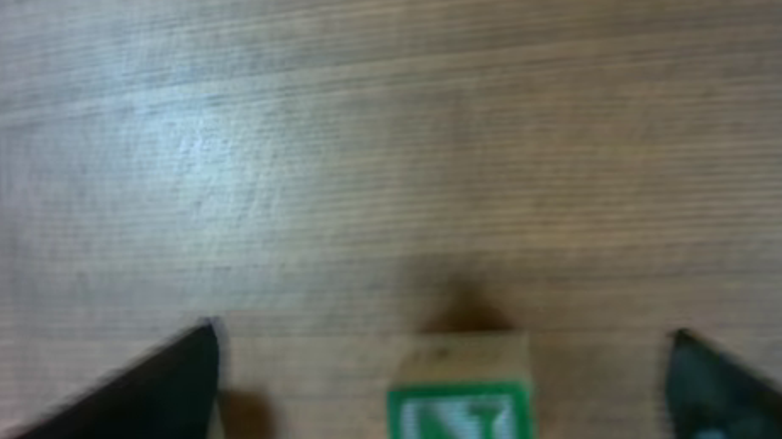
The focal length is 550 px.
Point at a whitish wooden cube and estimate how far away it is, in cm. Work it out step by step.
Location: (460, 417)
Edge pixels: (389, 396), (530, 396)
Apparent size = 530 - 389 = 141 px
Actual size ≈ 2.9 cm
Depth = focal length * actual size / apparent size = 550 * 2.9 / 141 = 11.3 cm
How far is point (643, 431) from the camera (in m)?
0.138
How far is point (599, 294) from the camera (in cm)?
14.0
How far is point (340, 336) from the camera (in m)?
0.149
